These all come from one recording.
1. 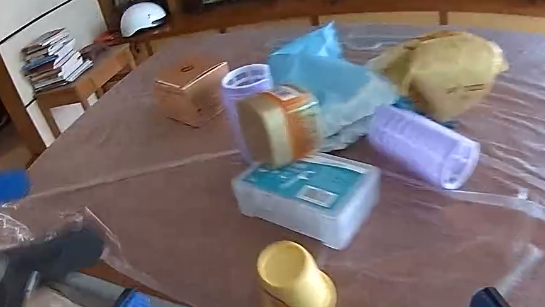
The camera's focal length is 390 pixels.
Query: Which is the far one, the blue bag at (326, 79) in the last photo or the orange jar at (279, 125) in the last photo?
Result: the blue bag
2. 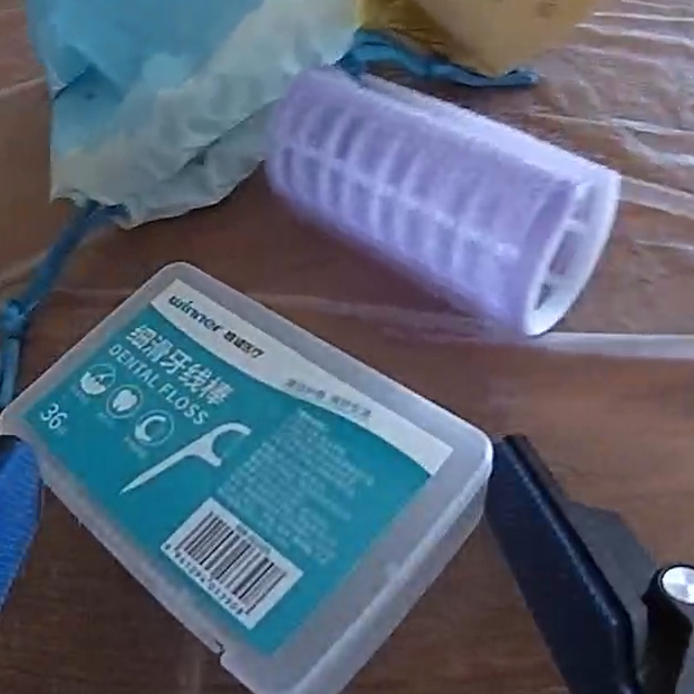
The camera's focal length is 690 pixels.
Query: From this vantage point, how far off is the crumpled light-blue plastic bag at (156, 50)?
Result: approximately 16.6 cm
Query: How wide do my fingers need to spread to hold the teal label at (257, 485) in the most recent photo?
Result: approximately 4.4 cm
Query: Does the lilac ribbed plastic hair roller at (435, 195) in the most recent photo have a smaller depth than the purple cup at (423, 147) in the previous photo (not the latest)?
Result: yep
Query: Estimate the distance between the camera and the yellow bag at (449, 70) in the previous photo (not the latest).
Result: approximately 25.9 cm
